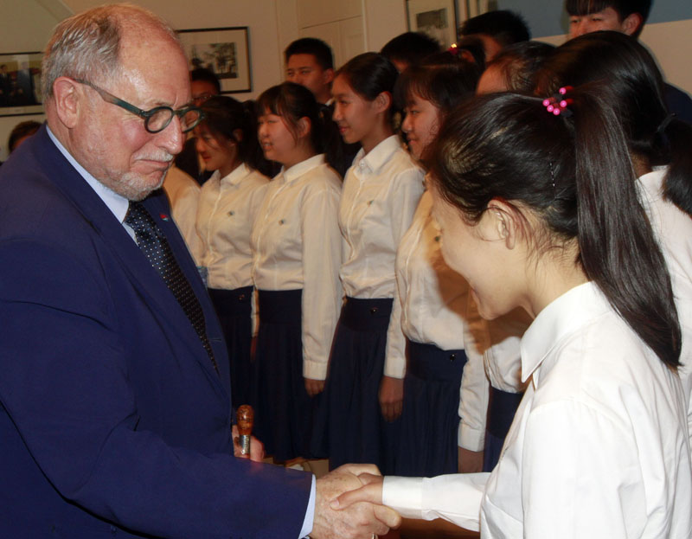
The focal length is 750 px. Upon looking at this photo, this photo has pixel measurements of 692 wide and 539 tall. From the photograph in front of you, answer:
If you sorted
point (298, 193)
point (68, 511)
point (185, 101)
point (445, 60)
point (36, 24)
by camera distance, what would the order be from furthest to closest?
point (36, 24)
point (298, 193)
point (445, 60)
point (185, 101)
point (68, 511)

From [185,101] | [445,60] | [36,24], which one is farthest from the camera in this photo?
[36,24]

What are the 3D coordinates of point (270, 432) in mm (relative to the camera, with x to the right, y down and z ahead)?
(-378, 811, 3740)

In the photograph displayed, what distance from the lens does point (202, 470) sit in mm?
1418

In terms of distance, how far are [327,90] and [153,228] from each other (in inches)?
135

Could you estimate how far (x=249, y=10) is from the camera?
25.6 feet

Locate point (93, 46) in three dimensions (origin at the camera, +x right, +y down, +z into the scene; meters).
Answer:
(-0.52, -0.46, 1.55)

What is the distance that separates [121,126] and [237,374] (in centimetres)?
261

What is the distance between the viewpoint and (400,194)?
2.96 metres

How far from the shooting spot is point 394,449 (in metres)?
3.01

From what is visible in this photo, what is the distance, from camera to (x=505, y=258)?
1.27 metres

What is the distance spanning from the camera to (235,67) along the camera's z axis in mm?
7762

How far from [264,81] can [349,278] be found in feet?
17.0

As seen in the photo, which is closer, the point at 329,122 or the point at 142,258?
the point at 142,258

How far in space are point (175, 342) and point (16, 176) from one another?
0.45 meters

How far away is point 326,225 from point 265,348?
0.71 metres

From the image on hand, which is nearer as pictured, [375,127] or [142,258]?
[142,258]

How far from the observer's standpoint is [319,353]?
3.36m

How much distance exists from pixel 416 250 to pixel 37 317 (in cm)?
155

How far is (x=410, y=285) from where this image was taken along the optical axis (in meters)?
2.61

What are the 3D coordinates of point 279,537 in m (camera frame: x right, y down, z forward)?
(-0.13, 0.51, 1.44)

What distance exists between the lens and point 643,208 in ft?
3.87

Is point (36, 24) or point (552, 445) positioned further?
point (36, 24)
